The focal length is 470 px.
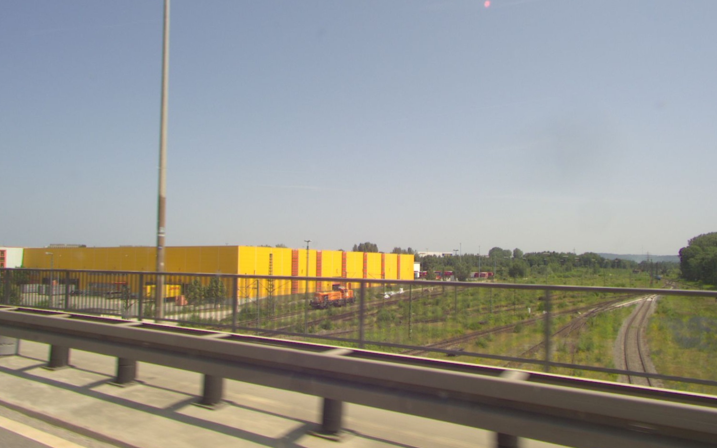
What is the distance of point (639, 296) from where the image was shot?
4662 mm

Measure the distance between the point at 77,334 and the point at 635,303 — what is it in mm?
5834

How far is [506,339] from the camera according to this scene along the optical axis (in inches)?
2468

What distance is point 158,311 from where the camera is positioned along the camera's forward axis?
29.9ft

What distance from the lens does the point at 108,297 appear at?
9.54 m

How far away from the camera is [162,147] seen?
9417 mm

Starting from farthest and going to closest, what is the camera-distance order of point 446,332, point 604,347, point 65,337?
point 446,332
point 604,347
point 65,337

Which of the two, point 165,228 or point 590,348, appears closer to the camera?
point 165,228

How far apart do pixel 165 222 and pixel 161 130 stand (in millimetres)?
1763

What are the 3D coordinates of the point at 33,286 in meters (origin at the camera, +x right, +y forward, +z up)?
(-7.57, 10.88, -1.40)

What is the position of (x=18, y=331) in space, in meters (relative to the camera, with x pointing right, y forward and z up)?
(-3.97, 5.45, -1.22)

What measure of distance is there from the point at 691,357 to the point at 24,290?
61220 millimetres

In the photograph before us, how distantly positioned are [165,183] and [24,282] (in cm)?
486

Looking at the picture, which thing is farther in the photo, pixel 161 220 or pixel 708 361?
pixel 708 361

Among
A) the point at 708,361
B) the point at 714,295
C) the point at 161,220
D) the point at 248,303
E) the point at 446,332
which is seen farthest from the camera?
the point at 446,332

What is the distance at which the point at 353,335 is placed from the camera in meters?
60.3

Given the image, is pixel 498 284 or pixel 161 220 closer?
pixel 498 284

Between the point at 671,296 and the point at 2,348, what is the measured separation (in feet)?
26.3

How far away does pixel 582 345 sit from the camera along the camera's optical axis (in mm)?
54729

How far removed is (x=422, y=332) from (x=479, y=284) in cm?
6201

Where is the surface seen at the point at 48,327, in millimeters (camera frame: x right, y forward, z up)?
(-3486, 5250, -1128)

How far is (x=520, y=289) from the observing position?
5.39 metres

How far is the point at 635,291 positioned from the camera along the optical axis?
15.7 ft
